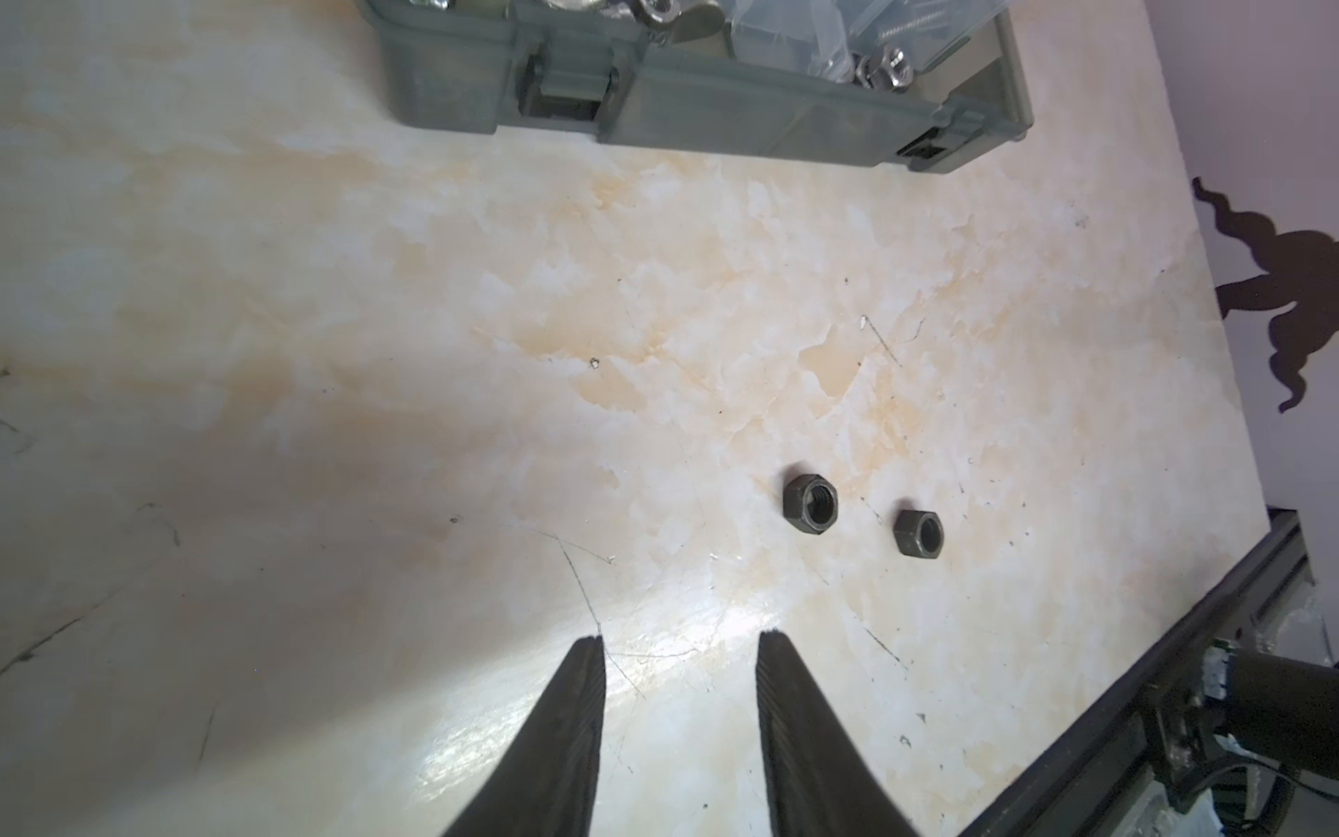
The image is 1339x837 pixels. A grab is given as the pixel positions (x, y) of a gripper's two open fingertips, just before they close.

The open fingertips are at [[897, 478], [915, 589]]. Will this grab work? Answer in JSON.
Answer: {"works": true}

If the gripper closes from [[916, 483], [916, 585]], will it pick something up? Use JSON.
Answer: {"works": true}

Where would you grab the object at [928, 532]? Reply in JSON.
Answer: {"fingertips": [[911, 580], [912, 488]]}

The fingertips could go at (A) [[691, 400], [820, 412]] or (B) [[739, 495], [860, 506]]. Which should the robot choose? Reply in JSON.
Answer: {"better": "B", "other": "misses"}

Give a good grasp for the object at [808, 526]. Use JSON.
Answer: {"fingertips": [[802, 560], [804, 448]]}

